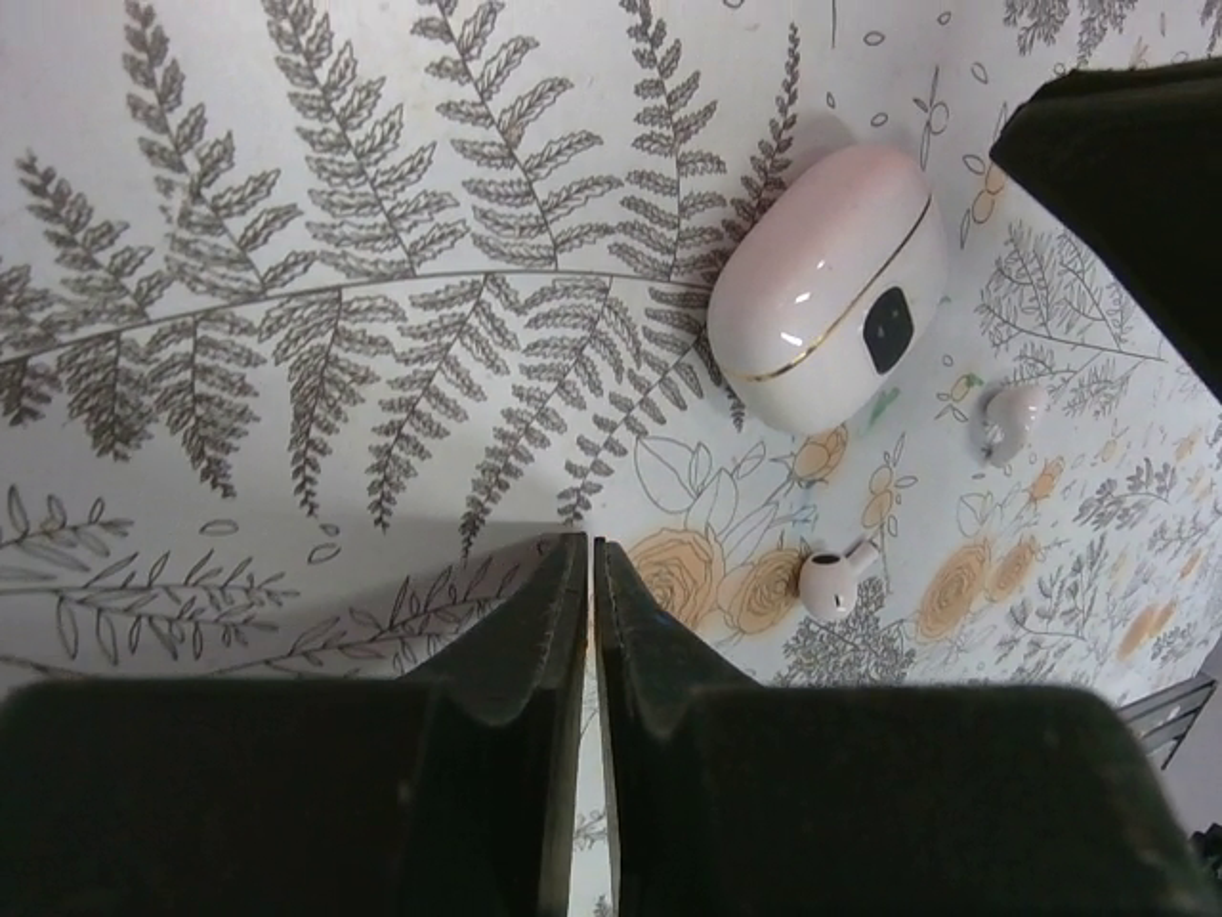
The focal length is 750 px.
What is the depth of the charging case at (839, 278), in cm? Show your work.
Actual size ≈ 5.2 cm
Opposite edges: (743, 399), (923, 174)
Apparent size = √((923 - 743)² + (399 - 174)²) = 288 px
Depth = focal length · actual size / apparent size = 750 · 5.2 / 288 = 13.5 cm
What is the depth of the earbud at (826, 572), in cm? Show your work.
Actual size ≈ 1.5 cm
Opposite edges: (803, 562), (855, 586)
Apparent size = √((855 - 803)² + (586 - 562)²) = 57 px
Depth = focal length · actual size / apparent size = 750 · 1.5 / 57 = 19.7 cm
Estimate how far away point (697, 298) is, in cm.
14.5
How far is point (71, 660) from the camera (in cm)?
10.6
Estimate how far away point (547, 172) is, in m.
0.118
